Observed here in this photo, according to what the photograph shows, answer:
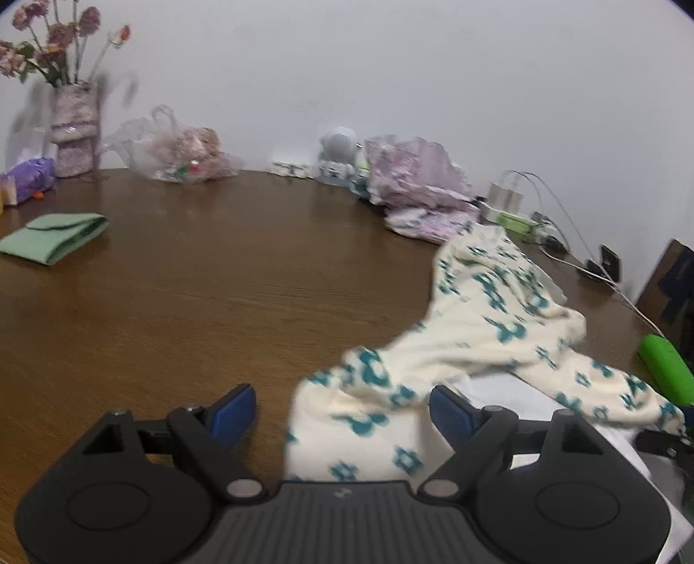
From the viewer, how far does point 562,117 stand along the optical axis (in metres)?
0.694

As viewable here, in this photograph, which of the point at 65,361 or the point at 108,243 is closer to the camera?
the point at 65,361

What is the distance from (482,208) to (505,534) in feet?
2.615

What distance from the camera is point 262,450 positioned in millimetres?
160

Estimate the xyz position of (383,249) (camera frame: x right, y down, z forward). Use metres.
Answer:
(0.047, -0.043, 0.437)

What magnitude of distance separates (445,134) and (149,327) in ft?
2.471

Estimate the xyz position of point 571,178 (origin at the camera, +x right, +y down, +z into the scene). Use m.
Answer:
(0.644, -0.315, 0.779)

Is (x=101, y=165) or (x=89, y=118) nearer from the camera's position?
(x=89, y=118)

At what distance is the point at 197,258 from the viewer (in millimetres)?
330

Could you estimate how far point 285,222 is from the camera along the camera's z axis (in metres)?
0.459

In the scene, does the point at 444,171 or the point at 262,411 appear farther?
the point at 444,171

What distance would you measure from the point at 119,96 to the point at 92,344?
0.787m

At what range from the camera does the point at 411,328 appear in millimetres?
290

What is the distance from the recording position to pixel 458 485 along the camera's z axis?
5.7 cm

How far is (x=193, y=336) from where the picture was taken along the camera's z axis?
22.7cm

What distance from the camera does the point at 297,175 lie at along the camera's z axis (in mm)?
727

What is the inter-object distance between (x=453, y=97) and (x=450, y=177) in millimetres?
346
